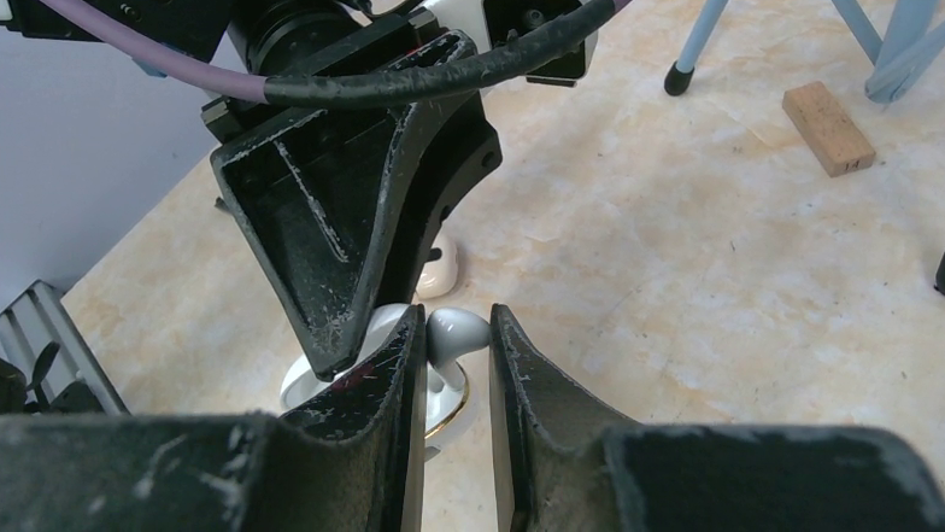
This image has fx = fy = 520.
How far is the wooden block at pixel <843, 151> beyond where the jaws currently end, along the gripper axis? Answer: 7.2 inches
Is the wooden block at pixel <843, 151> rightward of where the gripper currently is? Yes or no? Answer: yes
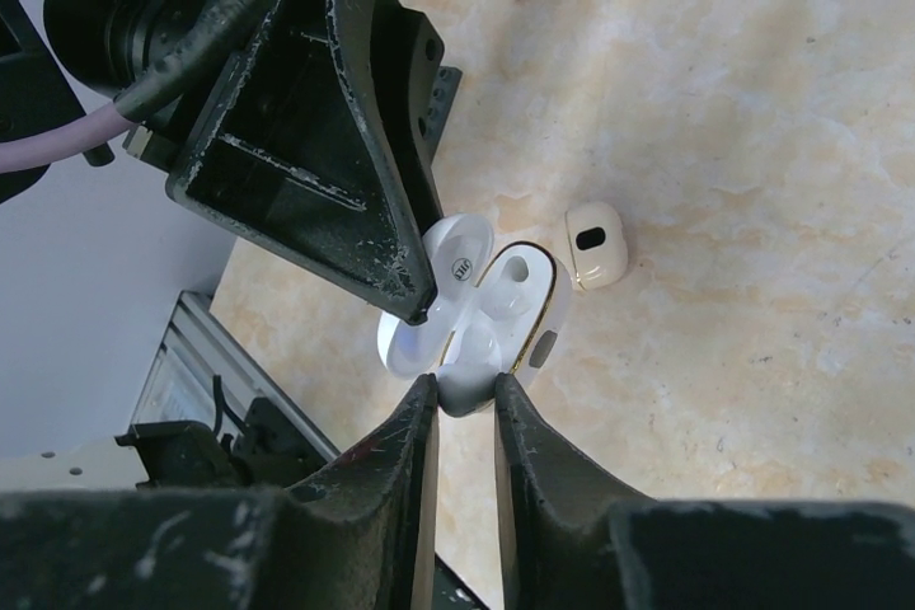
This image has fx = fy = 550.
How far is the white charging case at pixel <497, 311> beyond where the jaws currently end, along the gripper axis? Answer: 1.0 inches
